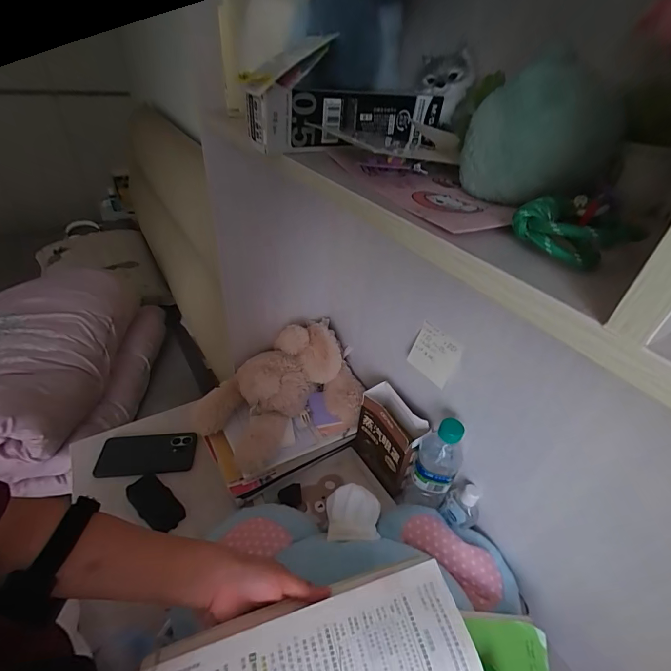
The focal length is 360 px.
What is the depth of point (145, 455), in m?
0.665
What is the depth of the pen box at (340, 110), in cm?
32.5
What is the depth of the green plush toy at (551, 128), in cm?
20.7
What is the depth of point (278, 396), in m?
0.605
